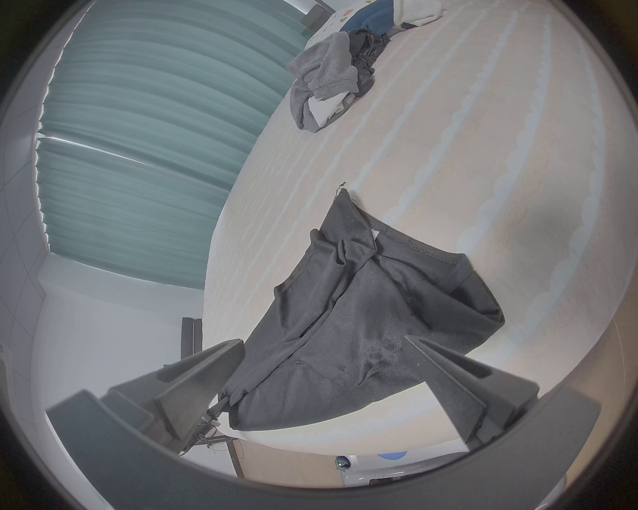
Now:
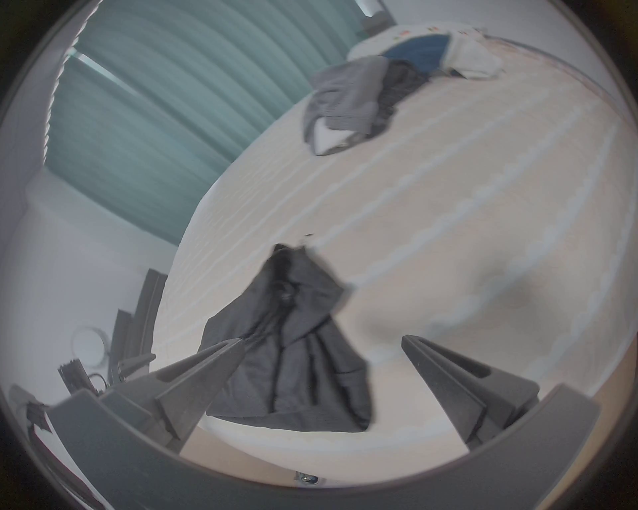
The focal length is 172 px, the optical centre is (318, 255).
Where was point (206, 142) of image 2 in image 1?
[201, 180]
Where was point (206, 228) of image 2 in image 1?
[228, 250]
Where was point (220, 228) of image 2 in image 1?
[243, 240]
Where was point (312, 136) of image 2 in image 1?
[307, 116]
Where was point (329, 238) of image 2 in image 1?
[365, 175]
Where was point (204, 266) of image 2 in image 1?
[238, 279]
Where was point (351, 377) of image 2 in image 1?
[459, 274]
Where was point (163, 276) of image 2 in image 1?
[198, 320]
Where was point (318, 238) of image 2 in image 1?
[353, 182]
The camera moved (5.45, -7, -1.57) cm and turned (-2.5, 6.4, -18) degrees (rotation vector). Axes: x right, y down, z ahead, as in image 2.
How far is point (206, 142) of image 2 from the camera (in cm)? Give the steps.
In image 1: (201, 180)
Lens distortion: too large to triangulate
Depth by eye: about 118.0 cm
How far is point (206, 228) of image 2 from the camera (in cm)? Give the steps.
In image 1: (228, 250)
Lens distortion: too large to triangulate
Depth by eye: about 67.4 cm
